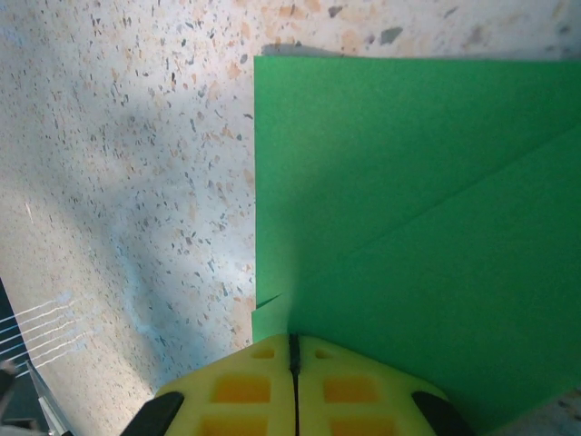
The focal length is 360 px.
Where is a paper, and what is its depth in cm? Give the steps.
Pixel: (408, 201)
Edge pixels: (417, 60), (417, 375)
Span in pixels = 375 - 60 = 315 px
Physical span ~ 5.6 cm
Depth = focal length * physical span / span in pixels = 360 * 5.6 / 315 = 6.4 cm
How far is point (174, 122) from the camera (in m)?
0.104
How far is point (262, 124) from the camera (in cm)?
7.8
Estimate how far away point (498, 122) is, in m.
0.048
